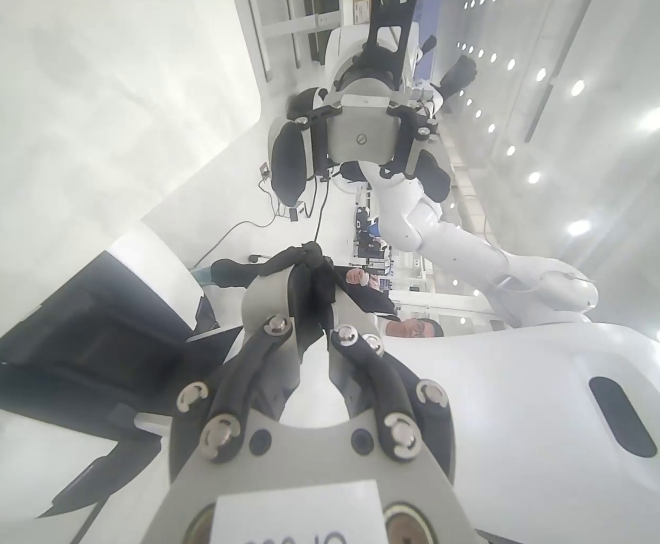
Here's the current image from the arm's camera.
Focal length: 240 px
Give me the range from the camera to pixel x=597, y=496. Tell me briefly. Around 22.2 centimetres.
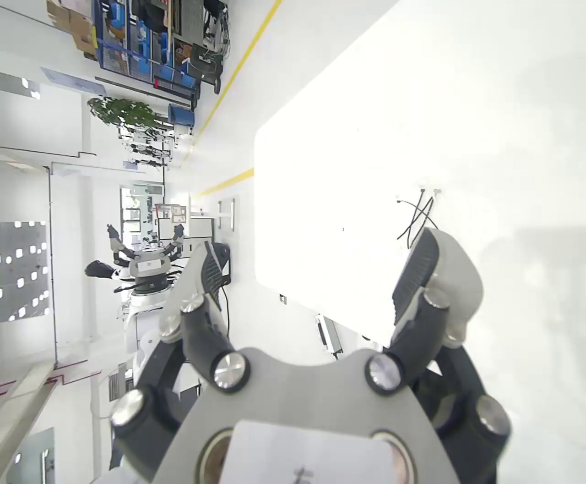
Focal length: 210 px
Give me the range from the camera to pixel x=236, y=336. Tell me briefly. Around 297.6 centimetres.
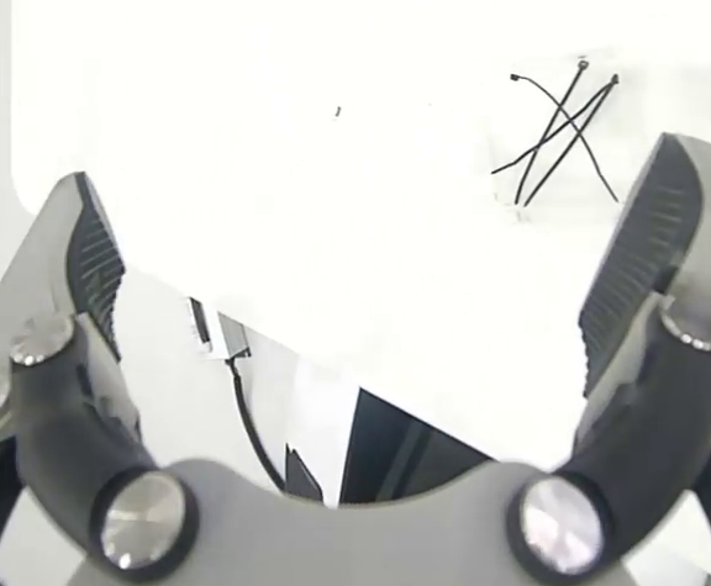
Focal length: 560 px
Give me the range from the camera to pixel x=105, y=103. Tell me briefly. Around 54.0 centimetres.
